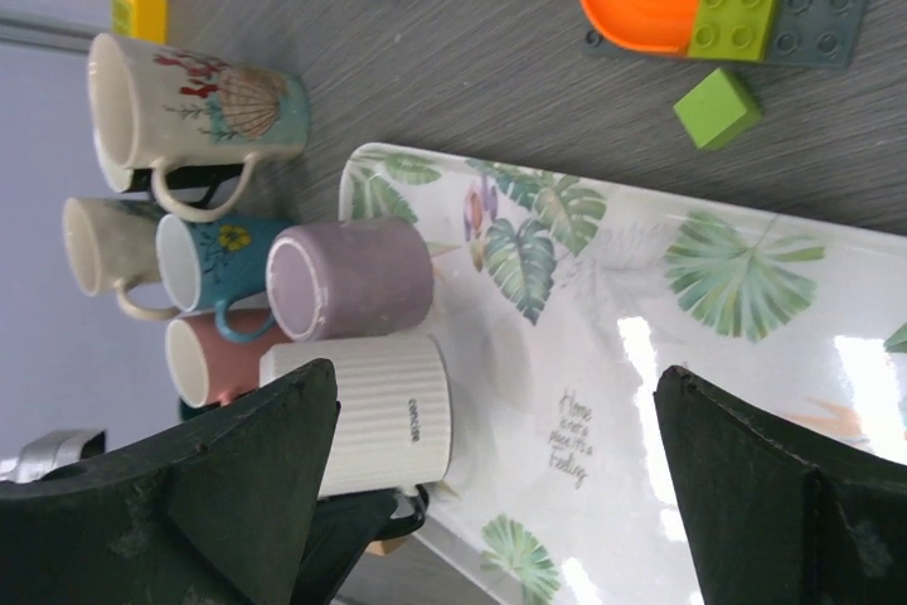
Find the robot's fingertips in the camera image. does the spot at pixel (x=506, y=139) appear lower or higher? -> higher
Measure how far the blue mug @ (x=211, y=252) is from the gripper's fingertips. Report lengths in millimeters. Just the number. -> 375
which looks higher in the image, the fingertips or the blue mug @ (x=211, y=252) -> the blue mug @ (x=211, y=252)
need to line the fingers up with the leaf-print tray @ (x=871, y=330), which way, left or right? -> right
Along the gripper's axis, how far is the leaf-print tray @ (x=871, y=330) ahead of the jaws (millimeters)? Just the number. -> 60
